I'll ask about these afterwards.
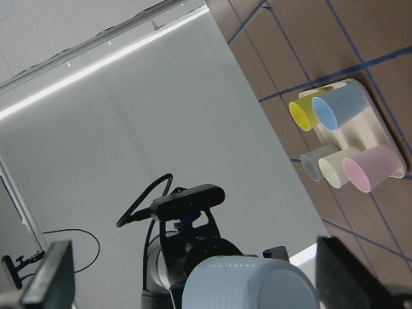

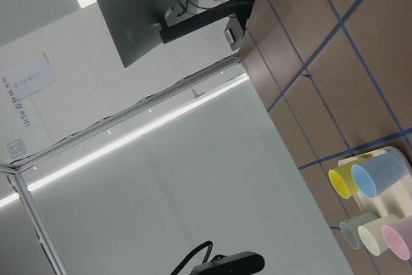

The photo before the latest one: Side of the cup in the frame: right.
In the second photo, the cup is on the right.
